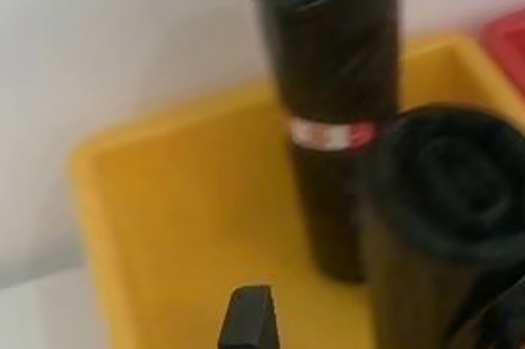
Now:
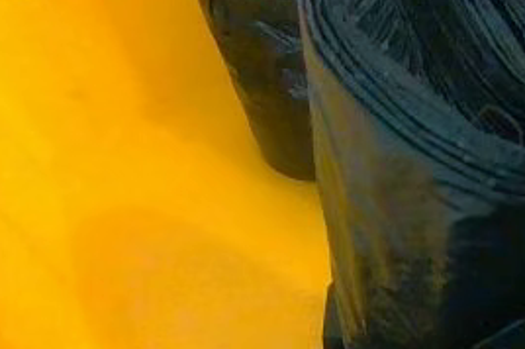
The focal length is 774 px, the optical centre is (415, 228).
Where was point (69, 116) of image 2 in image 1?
[169, 233]
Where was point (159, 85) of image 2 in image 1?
[236, 211]
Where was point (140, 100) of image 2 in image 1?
[220, 222]
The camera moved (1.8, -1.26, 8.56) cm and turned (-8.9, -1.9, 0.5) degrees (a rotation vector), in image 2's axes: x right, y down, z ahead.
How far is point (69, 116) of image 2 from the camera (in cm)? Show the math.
In image 1: (169, 233)
Lens distortion: small
Without the rotation = (169, 233) rotated by (8.9, 1.9, -0.5) degrees = (194, 115)
Parallax in x = 194 - 69 = 125 px
Pixels from centre = 194 - 415 = -221 px
Depth = (focal length × move right - pixels from centre × move ahead) / parallax = (774 × 1.8 - (-221) × 8.56) / 125 = (1393.2 - (-1891.76)) / 125 = 3284.96 / 125 = 26.3 cm
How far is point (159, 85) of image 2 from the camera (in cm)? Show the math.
In image 1: (236, 211)
Lens distortion: small
Without the rotation = (236, 211) rotated by (8.9, 1.9, -0.5) degrees = (260, 91)
Parallax in x = 260 - 159 = 101 px
Pixels from centre = 260 - 415 = -155 px
Depth = (focal length × move right - pixels from centre × move ahead) / parallax = (774 × 1.8 - (-155) × 8.56) / 101 = (1393.2 - (-1326.8)) / 101 = 2720 / 101 = 26.9 cm
